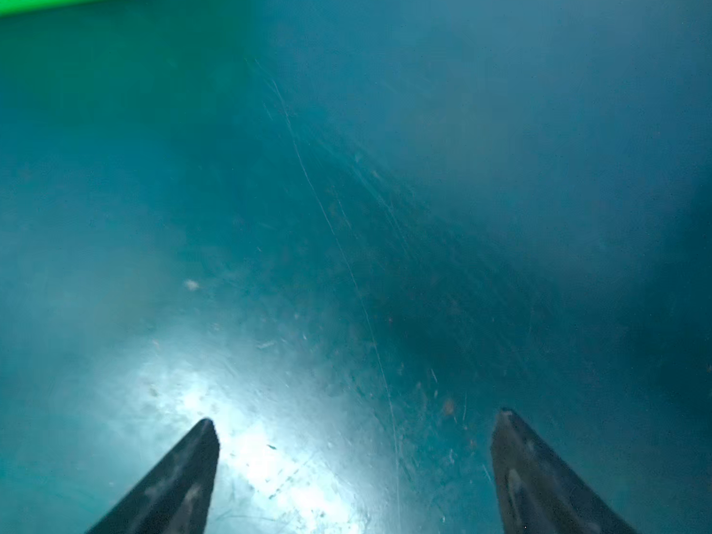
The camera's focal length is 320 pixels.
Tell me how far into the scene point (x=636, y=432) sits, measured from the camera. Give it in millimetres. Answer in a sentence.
In camera coordinates, point (x=636, y=432) has a depth of 177 mm.
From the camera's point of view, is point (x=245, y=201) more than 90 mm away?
yep
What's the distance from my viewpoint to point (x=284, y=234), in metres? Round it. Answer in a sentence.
From the lens, point (x=284, y=234) is about 0.20 m away.
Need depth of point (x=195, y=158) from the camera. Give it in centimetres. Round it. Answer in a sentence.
From the lens, point (x=195, y=158) is about 20 cm away.
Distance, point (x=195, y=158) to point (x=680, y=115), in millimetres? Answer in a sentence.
The vector from point (x=195, y=158) to point (x=680, y=115) has a length of 297 mm.
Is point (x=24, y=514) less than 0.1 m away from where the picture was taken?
nope
